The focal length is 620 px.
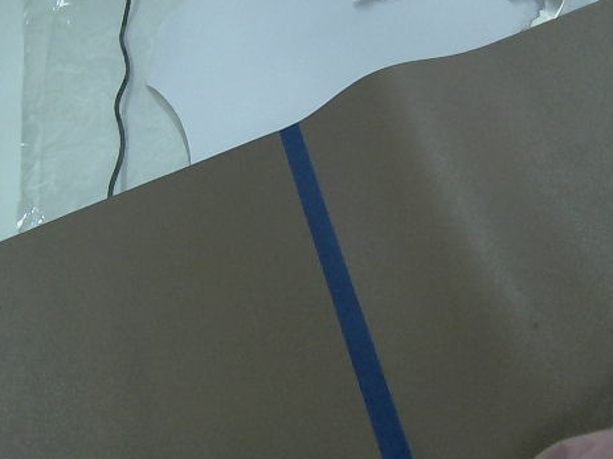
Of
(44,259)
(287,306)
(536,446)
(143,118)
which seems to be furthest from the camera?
(143,118)

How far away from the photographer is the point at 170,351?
0.27m

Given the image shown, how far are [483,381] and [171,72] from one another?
0.34 meters

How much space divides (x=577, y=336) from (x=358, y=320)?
85mm

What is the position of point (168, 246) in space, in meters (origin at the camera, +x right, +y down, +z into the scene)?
(-0.066, 0.008, 0.296)

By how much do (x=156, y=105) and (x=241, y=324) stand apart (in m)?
0.26

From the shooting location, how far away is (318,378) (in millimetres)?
247

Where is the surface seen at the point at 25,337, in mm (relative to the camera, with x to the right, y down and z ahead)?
(-132, 51, 292)

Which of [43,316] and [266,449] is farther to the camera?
[43,316]

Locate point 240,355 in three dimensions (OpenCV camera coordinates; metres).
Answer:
(-0.028, 0.053, 0.261)

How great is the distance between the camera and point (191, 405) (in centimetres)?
25.6

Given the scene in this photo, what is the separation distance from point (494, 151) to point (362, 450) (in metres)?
0.14

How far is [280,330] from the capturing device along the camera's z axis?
0.26 metres

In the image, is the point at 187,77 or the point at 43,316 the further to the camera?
the point at 187,77

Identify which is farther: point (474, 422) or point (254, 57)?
point (254, 57)

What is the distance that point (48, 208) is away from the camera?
46.3 centimetres

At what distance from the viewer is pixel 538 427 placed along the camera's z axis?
0.22 metres

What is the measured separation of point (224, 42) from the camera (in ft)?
1.51

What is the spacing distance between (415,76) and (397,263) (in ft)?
0.34

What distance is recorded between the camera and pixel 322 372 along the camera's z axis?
0.25 meters

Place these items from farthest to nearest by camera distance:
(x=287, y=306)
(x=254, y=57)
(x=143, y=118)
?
(x=143, y=118)
(x=254, y=57)
(x=287, y=306)

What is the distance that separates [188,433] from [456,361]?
11.2cm

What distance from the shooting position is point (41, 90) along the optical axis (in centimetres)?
53.2
